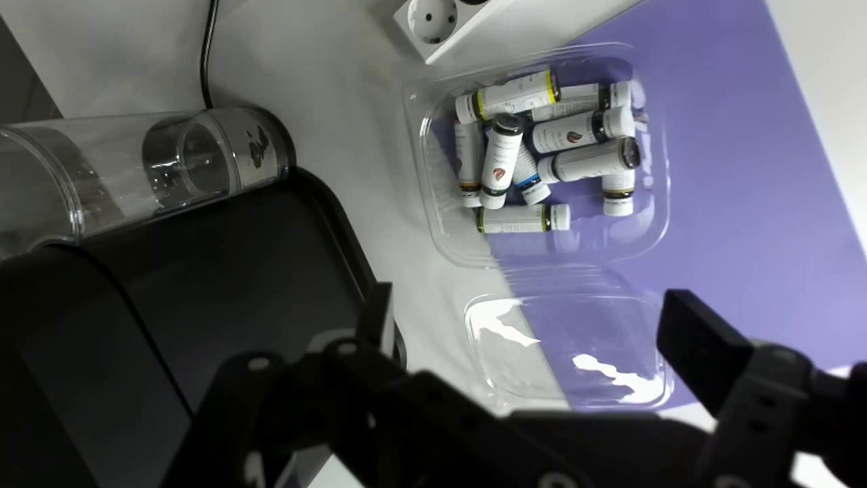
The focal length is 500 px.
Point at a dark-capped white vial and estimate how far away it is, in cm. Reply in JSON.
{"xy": [600, 160], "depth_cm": 36.6}
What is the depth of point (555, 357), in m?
0.478
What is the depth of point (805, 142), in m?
0.360
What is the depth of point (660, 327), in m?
0.158
